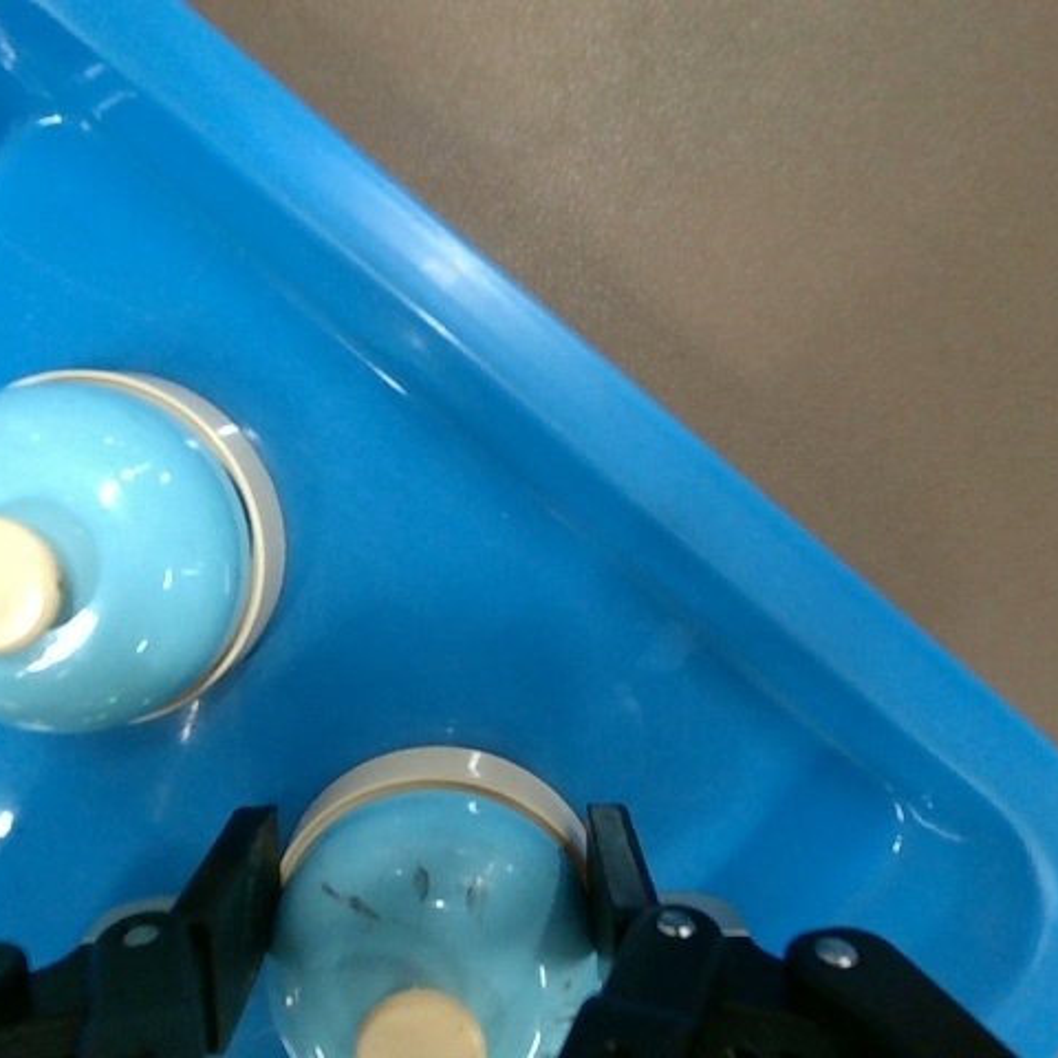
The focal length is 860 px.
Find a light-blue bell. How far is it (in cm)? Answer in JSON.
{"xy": [428, 904], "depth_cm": 13.0}
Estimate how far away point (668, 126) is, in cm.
15.4
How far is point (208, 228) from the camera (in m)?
0.154
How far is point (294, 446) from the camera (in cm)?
15.9
